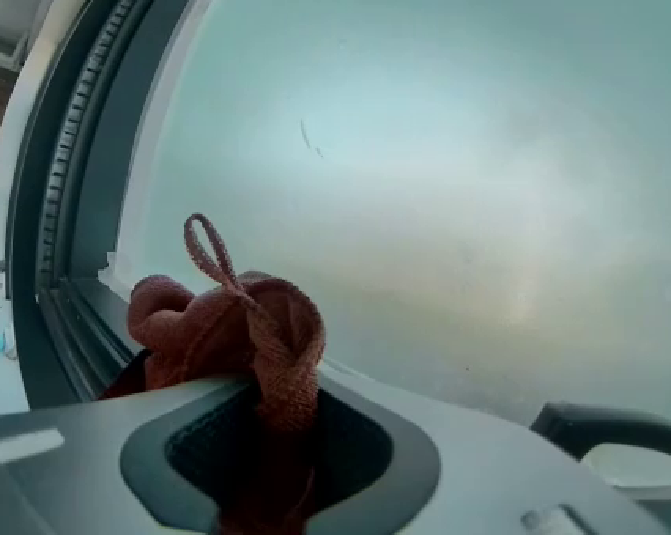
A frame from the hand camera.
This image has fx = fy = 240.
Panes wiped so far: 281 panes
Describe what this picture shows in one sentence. A reddish-brown cloth with a hanging loop is bunched up at a grey gripper, in front of a pale, frosted-looking pane with a dark frame on the left.
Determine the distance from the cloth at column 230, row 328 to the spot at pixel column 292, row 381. 3.4 cm.
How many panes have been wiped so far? 281 panes
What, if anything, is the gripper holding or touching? A reddish-brown cloth with a loop
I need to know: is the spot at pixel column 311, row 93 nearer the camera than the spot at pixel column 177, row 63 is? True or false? True.
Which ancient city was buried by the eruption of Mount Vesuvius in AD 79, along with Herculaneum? Pompeii
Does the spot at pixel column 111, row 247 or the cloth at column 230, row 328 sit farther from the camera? The spot at pixel column 111, row 247.
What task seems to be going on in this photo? Wiping a glass surface
